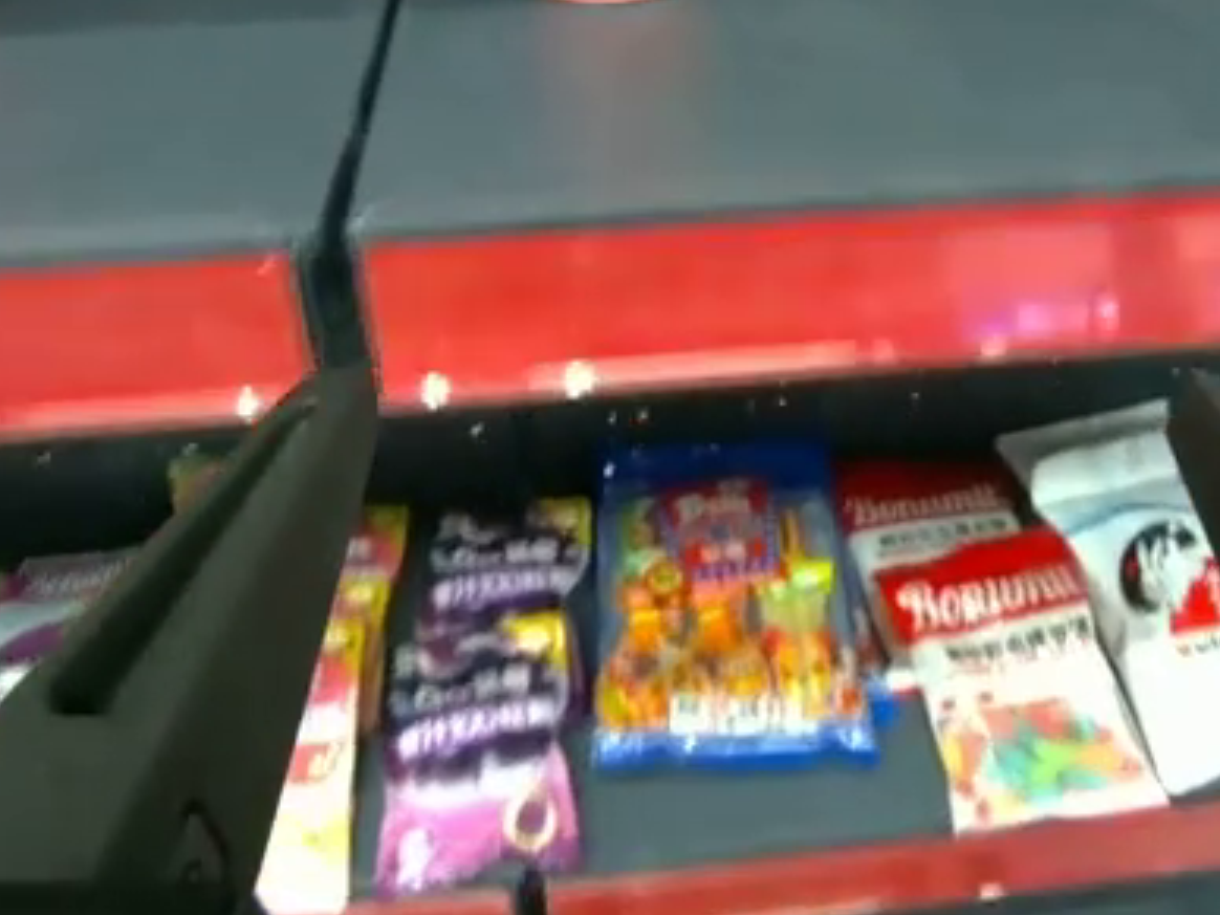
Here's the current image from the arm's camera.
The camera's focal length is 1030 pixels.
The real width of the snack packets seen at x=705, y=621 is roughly 0.157 m.
